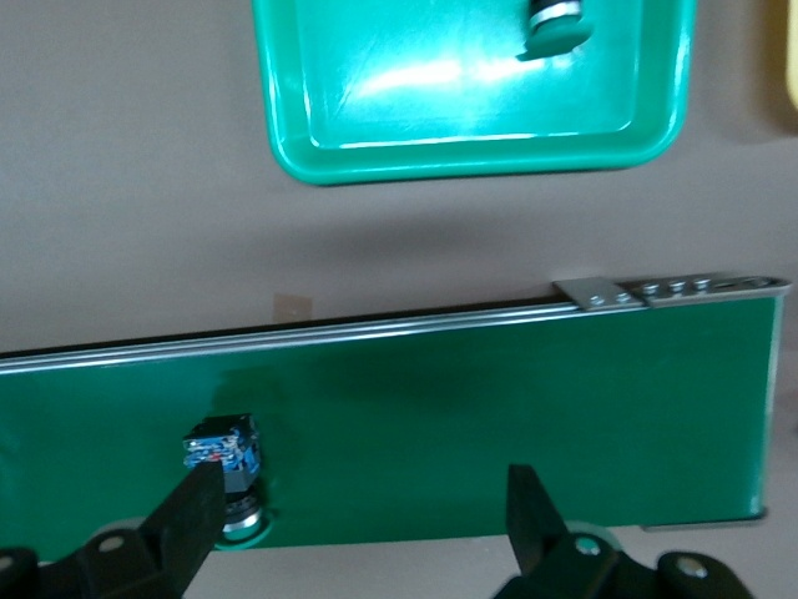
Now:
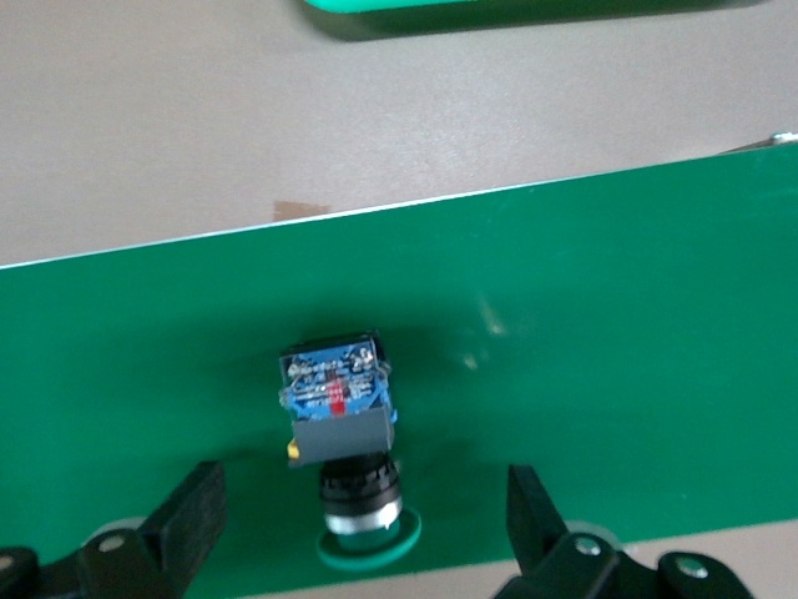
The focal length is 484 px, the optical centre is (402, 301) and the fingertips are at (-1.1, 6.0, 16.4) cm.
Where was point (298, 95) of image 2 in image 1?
[292, 223]
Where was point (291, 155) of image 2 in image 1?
[286, 264]
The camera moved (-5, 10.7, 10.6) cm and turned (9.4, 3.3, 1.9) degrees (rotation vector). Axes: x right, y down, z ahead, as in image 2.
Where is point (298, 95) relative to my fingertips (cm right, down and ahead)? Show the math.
In image 1: (292, 223)
Lens distortion: small
Corrected for the turn = (292, 223) rotated by (-9.4, -3.3, -1.9) degrees = (263, 307)
Parallax in y = 307 - 95 = 212 px
Pixels from centre = 307 - 301 = 6 px
Depth = (focal length × move down - pixels from centre × move ahead) / parallax = (484 × 10.7 - 6 × 10.6) / 212 = (5178.8 - 63.6) / 212 = 5115.2 / 212 = 24.1 cm
Right of the camera = (x - centre x) × depth / focal length = (298 - 402) × 24.1 / 484 = -5.2 cm
Down from the camera = (y - centre y) × depth / focal length = (95 - 301) × 24.1 / 484 = -10.3 cm
From the fingertips = (right, down, depth) - fingertips = (-5.2, -10.3, 24.1) - (-1.1, 6.0, 16.4) = (-4.1, -16.3, 7.7) cm
If I closed now, would that point be between the fingertips? no
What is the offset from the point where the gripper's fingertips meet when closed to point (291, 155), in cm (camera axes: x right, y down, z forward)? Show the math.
In image 1: (286, 264)
Lens distortion: small
Corrected for the turn = (286, 264) rotated by (-9.4, -3.3, -1.9) degrees = (256, 348)
Parallax in y = 348 - 155 = 193 px
Pixels from centre = 348 - 301 = 47 px
Depth = (focal length × move down - pixels from centre × move ahead) / parallax = (484 × 10.7 - 47 × 10.6) / 193 = (5178.8 - 498.2) / 193 = 4680.6 / 193 = 24.3 cm
Right of the camera = (x - centre x) × depth / focal length = (291 - 402) × 24.3 / 484 = -5.6 cm
Down from the camera = (y - centre y) × depth / focal length = (155 - 301) × 24.3 / 484 = -7.3 cm
From the fingertips = (right, down, depth) - fingertips = (-5.6, -7.3, 24.3) - (-1.1, 6.0, 16.4) = (-4.5, -13.3, 7.9) cm
If I closed now, would that point be between the fingertips? no
